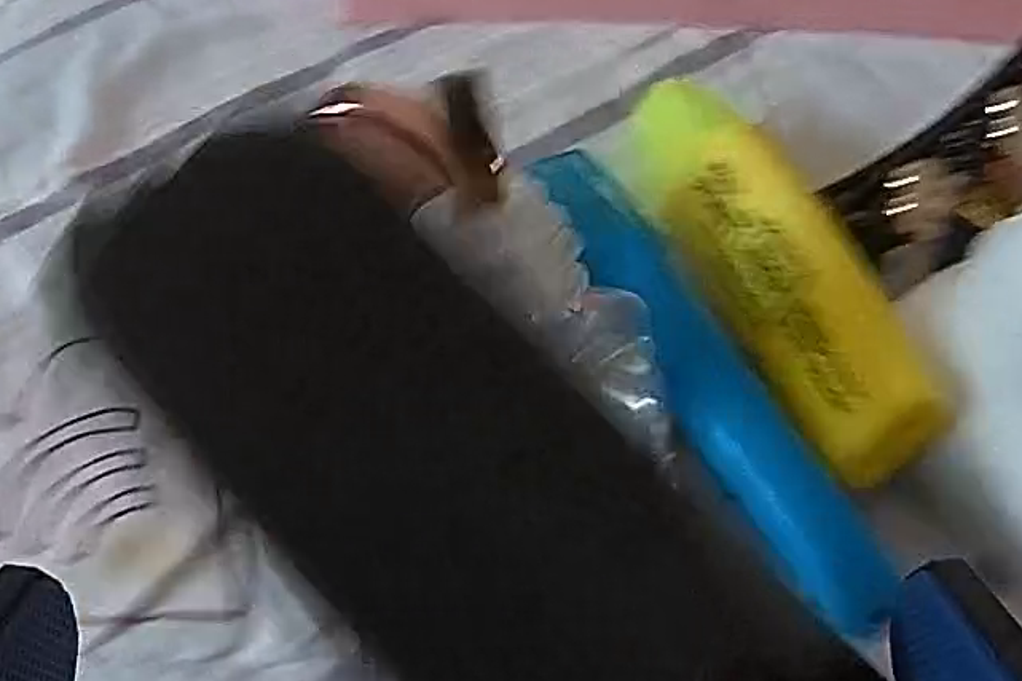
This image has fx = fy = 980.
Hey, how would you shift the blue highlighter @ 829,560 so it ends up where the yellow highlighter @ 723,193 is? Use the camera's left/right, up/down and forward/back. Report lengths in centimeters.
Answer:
0.4 centimeters left, 5.2 centimeters up, 4.4 centimeters forward
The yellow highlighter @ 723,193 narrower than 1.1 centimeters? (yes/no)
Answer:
No
